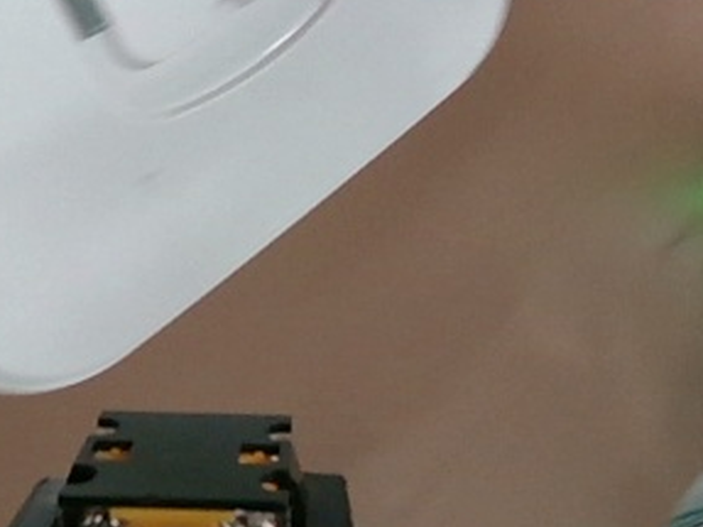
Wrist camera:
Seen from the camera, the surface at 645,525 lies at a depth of 96.4 centimeters.
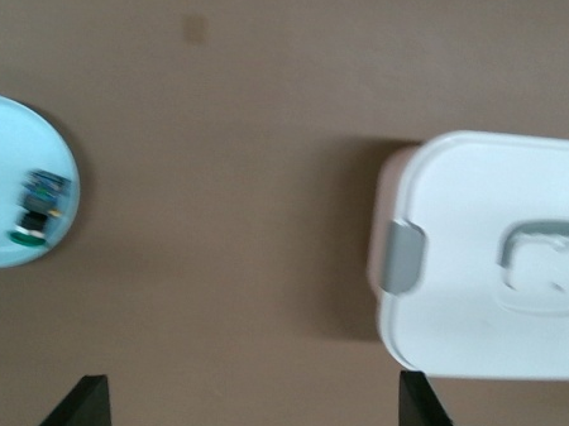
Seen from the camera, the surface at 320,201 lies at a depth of 58.6 centimeters.
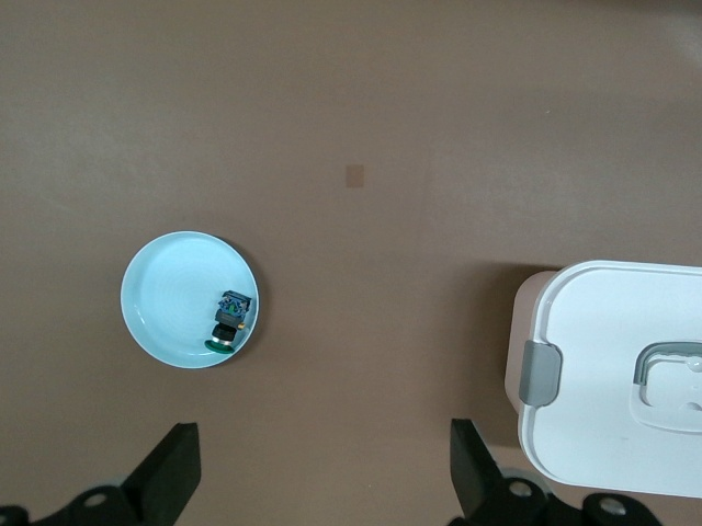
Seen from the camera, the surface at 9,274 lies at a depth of 58.4 centimeters.
